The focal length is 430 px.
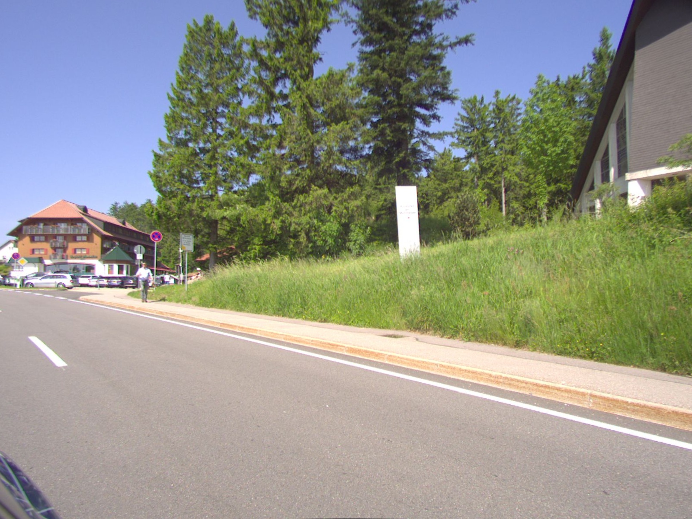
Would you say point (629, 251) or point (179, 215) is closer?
point (629, 251)

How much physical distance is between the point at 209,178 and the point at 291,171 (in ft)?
22.1

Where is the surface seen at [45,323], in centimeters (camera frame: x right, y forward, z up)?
(-854, 1240, -177)

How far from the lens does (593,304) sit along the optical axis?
741 centimetres

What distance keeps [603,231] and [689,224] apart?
5.25 feet

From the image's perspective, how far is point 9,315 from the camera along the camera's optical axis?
48.2 feet

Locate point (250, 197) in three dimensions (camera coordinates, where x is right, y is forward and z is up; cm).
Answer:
(-591, 2687, 374)

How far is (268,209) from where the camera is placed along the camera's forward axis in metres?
25.6

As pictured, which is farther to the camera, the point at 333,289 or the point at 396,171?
the point at 396,171

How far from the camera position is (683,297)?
6626 mm

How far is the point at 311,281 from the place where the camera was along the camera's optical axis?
1350cm

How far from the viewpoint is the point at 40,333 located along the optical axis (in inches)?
409

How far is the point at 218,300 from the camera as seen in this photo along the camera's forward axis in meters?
16.8

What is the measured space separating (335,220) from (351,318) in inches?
514

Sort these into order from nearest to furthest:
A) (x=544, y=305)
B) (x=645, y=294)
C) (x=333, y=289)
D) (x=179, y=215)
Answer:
(x=645, y=294)
(x=544, y=305)
(x=333, y=289)
(x=179, y=215)

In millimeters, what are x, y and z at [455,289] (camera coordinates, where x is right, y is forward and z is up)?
(2490, 9779, -666)

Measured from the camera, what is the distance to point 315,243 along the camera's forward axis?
27483 millimetres

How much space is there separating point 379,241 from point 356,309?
1626 cm

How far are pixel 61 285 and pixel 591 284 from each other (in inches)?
1824

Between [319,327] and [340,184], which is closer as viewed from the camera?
[319,327]

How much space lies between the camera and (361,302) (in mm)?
11517

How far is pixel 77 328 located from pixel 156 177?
59.3 ft

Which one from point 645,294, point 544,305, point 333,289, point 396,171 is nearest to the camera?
point 645,294
